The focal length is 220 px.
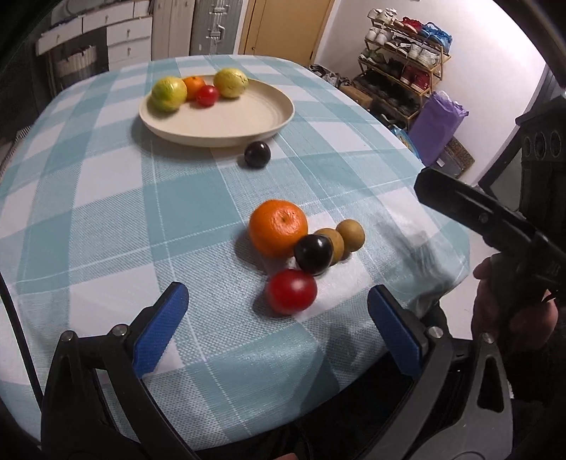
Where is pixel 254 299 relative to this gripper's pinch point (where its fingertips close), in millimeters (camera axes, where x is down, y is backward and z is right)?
(16, -3, -15)

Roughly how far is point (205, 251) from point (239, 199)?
54 mm

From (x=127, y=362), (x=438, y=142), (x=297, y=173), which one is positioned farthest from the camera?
(x=438, y=142)

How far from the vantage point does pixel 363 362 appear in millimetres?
120

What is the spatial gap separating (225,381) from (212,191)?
0.474ft

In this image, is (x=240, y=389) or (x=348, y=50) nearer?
(x=240, y=389)

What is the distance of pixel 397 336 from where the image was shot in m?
0.071

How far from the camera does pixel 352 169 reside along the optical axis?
0.242 meters

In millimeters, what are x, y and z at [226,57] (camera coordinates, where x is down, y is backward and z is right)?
(-433, -443, -134)

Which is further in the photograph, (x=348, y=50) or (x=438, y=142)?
(x=348, y=50)

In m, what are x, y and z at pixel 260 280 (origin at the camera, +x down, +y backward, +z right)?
(0.039, -0.143, -0.011)

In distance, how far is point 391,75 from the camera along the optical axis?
3.927 feet

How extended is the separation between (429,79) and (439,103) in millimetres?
252

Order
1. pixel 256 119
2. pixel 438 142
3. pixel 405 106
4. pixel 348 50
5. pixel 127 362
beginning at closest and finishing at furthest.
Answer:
pixel 127 362 → pixel 256 119 → pixel 438 142 → pixel 405 106 → pixel 348 50

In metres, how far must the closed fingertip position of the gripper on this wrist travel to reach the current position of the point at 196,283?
0.053

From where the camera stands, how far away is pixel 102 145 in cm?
18.1

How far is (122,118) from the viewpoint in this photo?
216 millimetres

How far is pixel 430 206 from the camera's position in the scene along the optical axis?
0.087 meters

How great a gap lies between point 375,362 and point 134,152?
0.288 m

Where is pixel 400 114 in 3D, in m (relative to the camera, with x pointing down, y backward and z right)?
(-0.790, -1.277, 0.908)

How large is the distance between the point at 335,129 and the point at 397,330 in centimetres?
28.9

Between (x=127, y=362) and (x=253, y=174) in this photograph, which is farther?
(x=253, y=174)

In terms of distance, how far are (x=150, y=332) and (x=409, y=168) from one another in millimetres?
364

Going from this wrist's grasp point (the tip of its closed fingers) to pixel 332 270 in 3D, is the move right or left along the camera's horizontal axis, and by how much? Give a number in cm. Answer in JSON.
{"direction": "right", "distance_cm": 4.2}

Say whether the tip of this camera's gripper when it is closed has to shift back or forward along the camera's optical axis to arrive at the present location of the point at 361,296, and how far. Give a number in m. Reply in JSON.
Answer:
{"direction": "forward", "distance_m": 0.020}

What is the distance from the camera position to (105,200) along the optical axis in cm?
14.6

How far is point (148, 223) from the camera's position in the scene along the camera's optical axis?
0.146m
